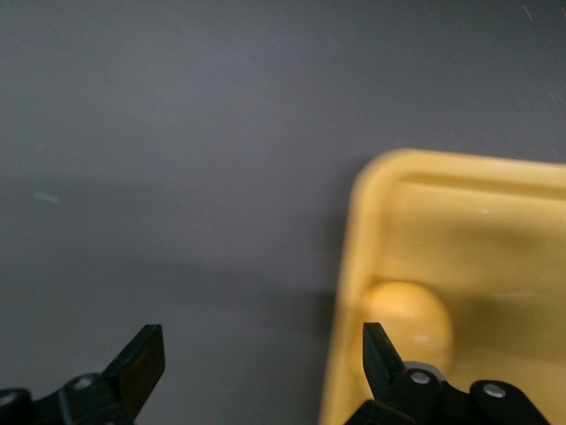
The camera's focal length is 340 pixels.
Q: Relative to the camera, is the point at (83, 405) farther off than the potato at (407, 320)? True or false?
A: false
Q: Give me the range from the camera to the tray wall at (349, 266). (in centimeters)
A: That's 25.0 centimeters.
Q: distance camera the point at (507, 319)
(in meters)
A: Close to 0.263 meters.
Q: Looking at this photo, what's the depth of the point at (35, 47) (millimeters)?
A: About 279 millimeters from the camera.
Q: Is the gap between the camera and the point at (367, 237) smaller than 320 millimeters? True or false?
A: true
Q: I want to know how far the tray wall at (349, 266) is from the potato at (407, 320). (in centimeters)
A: They're about 5.3 centimeters apart.
